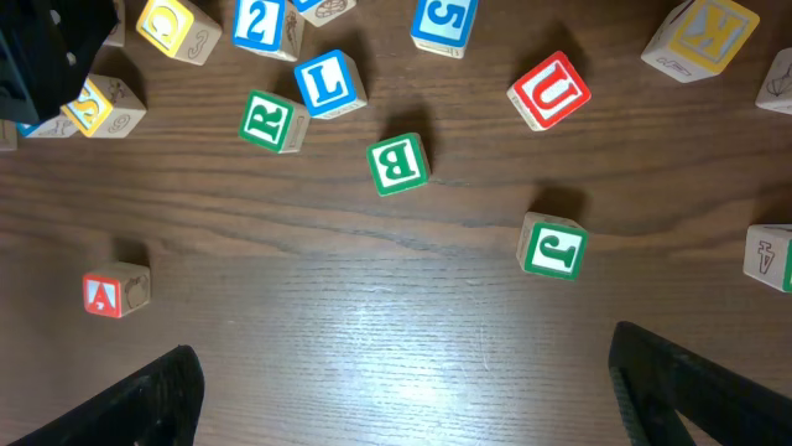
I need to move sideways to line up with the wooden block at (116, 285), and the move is 19.4 centimeters left.
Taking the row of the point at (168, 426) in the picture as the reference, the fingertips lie above it.
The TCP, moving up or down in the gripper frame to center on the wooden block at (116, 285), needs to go 8.6 centimeters down.
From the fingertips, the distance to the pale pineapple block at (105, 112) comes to 26.3 centimeters.
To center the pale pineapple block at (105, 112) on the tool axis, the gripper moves 18.3 centimeters left and 2.9 centimeters up.
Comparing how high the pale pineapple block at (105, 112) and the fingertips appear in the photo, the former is higher.
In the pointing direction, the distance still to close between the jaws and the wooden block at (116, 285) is 16.2 centimeters.
